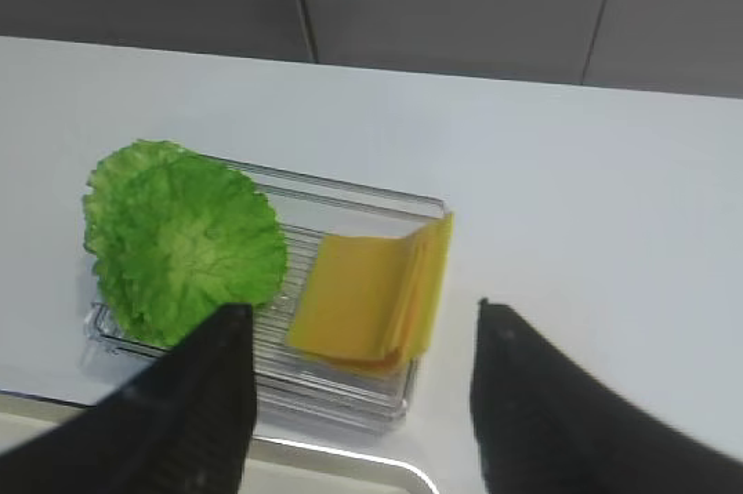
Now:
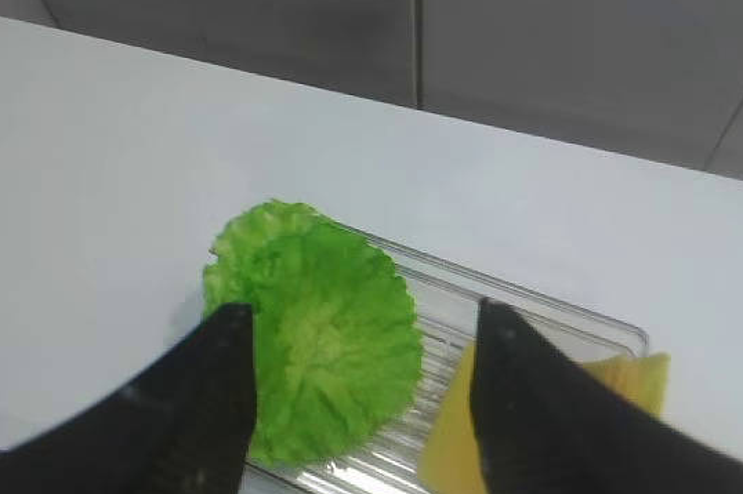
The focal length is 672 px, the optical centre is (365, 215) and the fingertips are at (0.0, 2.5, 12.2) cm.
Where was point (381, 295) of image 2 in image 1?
[246, 209]
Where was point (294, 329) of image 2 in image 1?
[171, 241]
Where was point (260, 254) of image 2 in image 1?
[132, 183]
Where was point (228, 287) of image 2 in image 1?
[105, 210]
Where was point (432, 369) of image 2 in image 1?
[295, 264]
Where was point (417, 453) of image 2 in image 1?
[284, 329]
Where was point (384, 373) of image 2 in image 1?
[255, 270]
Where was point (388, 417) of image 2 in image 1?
[261, 304]
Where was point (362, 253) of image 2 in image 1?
[224, 176]
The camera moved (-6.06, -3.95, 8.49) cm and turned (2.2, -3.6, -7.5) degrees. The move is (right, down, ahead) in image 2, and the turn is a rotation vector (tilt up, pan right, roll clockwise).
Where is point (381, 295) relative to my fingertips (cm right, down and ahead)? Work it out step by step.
Match in image 1: (246, 209)
Lens distortion: small
Corrected for the turn = (246, 209) rotated by (-2.2, 3.6, 7.5) degrees = (289, 222)
Parallax in x = 289 - 381 = -92 px
Pixels from centre = 289 - 365 = -76 px
Depth = (focal length * move right - pixels from centre * move ahead) / parallax = (672 * (-6.06) - (-76) * 8.49) / (-92) = (-4072.32 - (-645.24)) / (-92) = -3427.08 / (-92) = 37.3 cm
Right of the camera = (x - centre x) * depth / focal length = (381 - 365) * 37.3 / 672 = 0.9 cm
Down from the camera = (y - centre y) * depth / focal length = (295 - 215) * 37.3 / 672 = 4.4 cm
From the fingertips = (right, down, depth) - fingertips = (0.9, 4.4, 37.3) - (0.0, 2.5, 12.2) = (0.9, 1.9, 25.1) cm
Between the fingers? no
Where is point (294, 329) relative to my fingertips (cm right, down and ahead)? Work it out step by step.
Match in image 1: (171, 241)
Lens distortion: small
Corrected for the turn = (171, 241) rotated by (-2.2, 3.6, 7.5) degrees = (212, 244)
Parallax in y = 244 - 329 = -85 px
Pixels from centre = 244 - 215 = 29 px
Depth = (focal length * move down - pixels from centre * move ahead) / parallax = (672 * (-3.95) - 29 * 8.49) / (-85) = (-2654.4 - 246.21) / (-85) = -2900.61 / (-85) = 34.1 cm
Right of the camera = (x - centre x) * depth / focal length = (294 - 365) * 34.1 / 672 = -3.6 cm
Down from the camera = (y - centre y) * depth / focal length = (329 - 215) * 34.1 / 672 = 5.8 cm
From the fingertips = (right, down, depth) - fingertips = (-3.6, 5.8, 34.1) - (0.0, 2.5, 12.2) = (-3.6, 3.3, 21.9) cm
Between the fingers? no
